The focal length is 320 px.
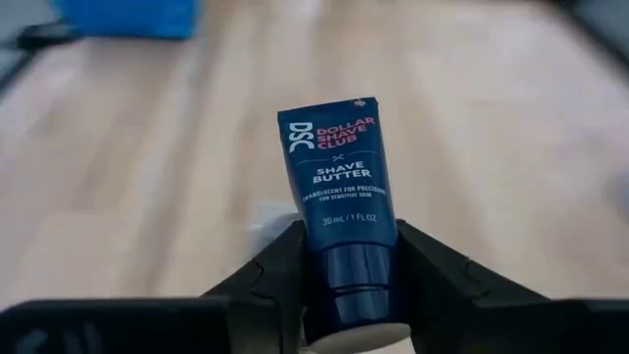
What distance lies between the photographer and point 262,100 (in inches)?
12.50

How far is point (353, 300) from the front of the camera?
0.076 metres

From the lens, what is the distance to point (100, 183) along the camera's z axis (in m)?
0.244

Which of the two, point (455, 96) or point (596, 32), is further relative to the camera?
point (596, 32)

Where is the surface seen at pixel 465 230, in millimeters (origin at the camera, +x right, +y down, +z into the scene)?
(122, 42, 258)

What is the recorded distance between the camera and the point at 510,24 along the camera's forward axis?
470mm

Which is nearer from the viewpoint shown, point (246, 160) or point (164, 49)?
point (246, 160)

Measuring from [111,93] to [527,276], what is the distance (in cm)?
39.7

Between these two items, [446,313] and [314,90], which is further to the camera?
[314,90]

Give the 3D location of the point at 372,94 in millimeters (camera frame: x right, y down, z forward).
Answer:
(60, -90, 338)

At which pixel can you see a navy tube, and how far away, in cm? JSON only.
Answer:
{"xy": [337, 167], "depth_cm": 9.1}

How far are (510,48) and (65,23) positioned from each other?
552mm

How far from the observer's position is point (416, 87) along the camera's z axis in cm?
35.3

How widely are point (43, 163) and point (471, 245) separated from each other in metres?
0.345

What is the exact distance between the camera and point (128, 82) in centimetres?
31.6

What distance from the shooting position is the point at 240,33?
0.390m

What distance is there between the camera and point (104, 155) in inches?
10.18

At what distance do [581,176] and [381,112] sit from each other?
0.663 ft
